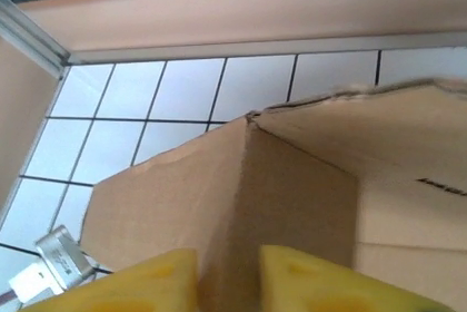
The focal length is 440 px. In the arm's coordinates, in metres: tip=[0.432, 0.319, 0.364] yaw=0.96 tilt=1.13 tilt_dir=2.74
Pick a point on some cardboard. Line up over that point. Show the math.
Cardboard: pixel (187, 195)
Spot straight below the gripper: (229, 270)
Error right in the image ≈ -0.017 m
Error up in the image ≈ 0.025 m
Image right, in the arm's axes = (cos(yaw), sin(yaw)) = (cos(0.96), sin(0.96)) = (0.574, 0.819)
Image up, in the arm's axes = (-sin(yaw), cos(yaw)) = (-0.819, 0.574)
Move = error right * image right + error up * image up = -0.017 * (0.574, 0.819) + 0.025 * (-0.819, 0.574) = (-0.030, 0.000) m
Goal = tip + move = (0.432, 0.319) + (-0.030, 0.000) = (0.402, 0.319) m
Distance to move = sqrt((-0.030)^2 + 0.000^2) = 0.030 m
Already lined up (within 0.02 m)? 0.030 >= 0.02, so no
